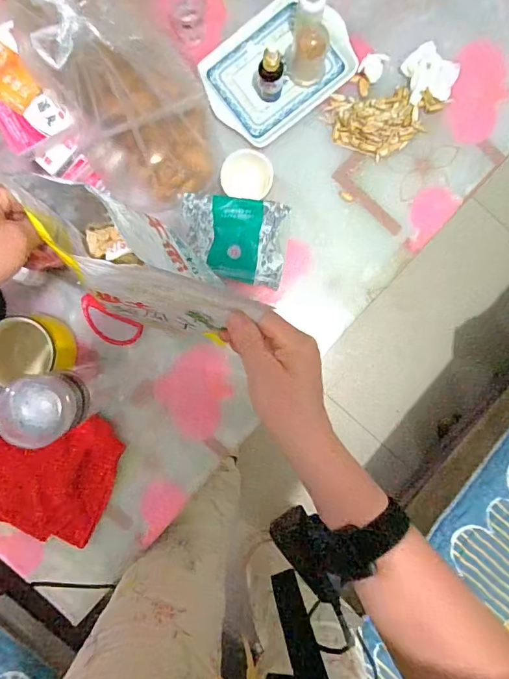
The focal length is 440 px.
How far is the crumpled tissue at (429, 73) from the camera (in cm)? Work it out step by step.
Endpoints: (433, 41), (433, 98)
Physical size ≈ 7.6 cm
Size in pixels = 98 - 41 = 57 px
Depth = focal length × physical size / size in pixels = 440 × 7.6 / 57 = 58.7 cm
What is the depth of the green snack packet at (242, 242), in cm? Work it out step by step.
Endpoints: (181, 213), (289, 213)
Physical size ≈ 13.3 cm
Size in pixels = 289 - 181 = 108 px
Depth = focal length × physical size / size in pixels = 440 × 13.3 / 108 = 54.2 cm
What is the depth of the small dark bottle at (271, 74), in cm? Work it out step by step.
Endpoints: (273, 48), (267, 101)
Physical size ≈ 6.8 cm
Size in pixels = √((273 - 267)² + (101 - 48)²) = 53 px
Depth = focal length × physical size / size in pixels = 440 × 6.8 / 53 = 56.5 cm
